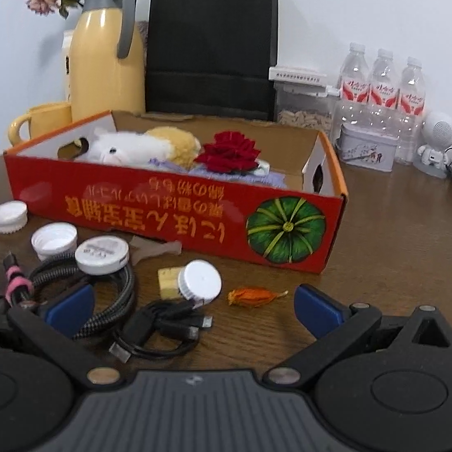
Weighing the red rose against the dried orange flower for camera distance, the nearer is the dried orange flower.
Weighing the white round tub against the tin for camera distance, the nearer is the white round tub.
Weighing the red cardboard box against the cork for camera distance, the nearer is the cork.
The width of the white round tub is 40 mm.
